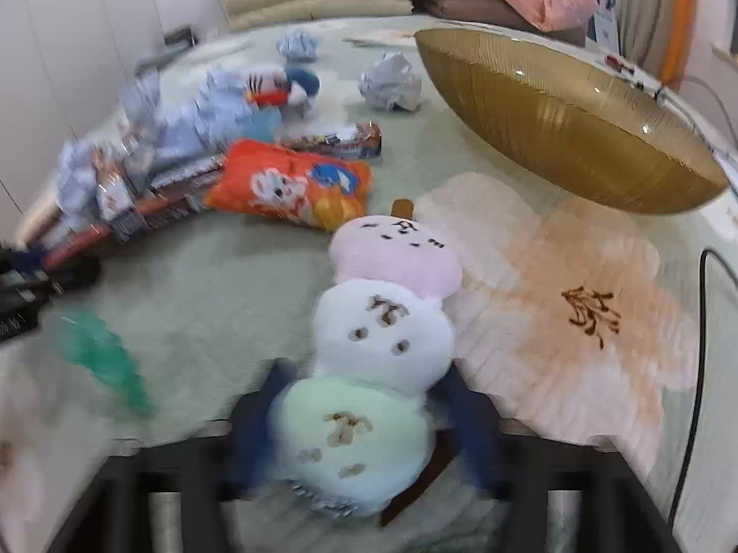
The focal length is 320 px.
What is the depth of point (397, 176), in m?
0.20
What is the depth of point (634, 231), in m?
0.17
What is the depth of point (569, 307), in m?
0.14
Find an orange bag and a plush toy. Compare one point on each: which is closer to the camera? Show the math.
Orange bag: at (311, 189), depth ≈ 15.5 cm
Plush toy: at (398, 250), depth ≈ 12.2 cm
Depths: 12.2 < 15.5
Closer: plush toy
